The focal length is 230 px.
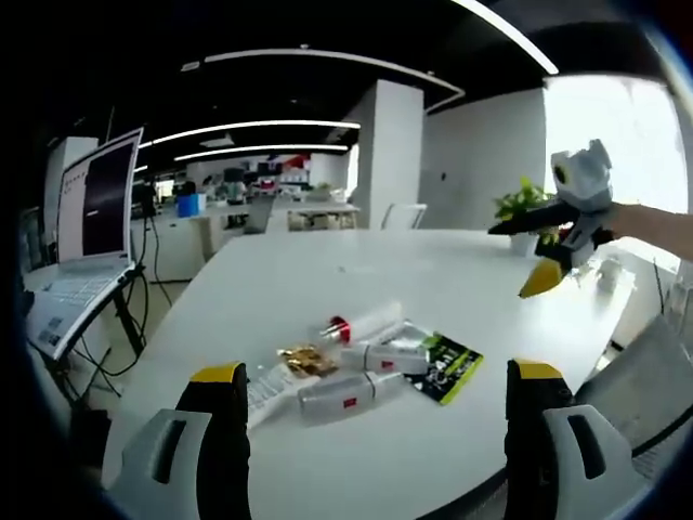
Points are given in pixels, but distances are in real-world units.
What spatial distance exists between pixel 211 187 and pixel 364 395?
5823 mm

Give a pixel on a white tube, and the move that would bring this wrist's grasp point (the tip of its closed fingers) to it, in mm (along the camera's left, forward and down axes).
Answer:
(383, 358), offset (-21, 150, 64)

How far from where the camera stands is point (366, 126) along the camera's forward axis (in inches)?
103.52

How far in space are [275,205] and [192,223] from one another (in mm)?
1092

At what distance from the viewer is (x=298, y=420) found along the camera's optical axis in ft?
0.654

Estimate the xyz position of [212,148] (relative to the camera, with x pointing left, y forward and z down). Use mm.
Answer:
(3998, 4263, -3017)

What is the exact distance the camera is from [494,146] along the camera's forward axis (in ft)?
7.097

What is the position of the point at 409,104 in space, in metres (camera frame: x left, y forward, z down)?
(-0.522, 2.381, -2.091)

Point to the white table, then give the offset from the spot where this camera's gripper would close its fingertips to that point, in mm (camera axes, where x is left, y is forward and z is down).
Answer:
[314,271], offset (148, 495, -39)

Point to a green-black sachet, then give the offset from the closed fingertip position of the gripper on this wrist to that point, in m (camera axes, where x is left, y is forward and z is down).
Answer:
(450, 367), offset (-0.117, 0.161, 0.091)

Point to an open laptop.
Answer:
[92, 217]

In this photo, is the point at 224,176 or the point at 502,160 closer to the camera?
the point at 502,160

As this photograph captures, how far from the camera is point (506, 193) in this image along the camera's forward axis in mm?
2166

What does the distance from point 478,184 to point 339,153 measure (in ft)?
12.823

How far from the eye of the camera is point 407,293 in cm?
52.0

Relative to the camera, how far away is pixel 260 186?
453.8 cm

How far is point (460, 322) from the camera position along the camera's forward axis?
404mm

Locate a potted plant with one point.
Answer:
[520, 206]

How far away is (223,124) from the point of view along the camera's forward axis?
3.321 metres

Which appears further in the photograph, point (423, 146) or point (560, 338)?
point (423, 146)

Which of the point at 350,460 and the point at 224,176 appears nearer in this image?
the point at 350,460

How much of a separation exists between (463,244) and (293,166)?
505.3 centimetres

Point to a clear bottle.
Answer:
(341, 397)
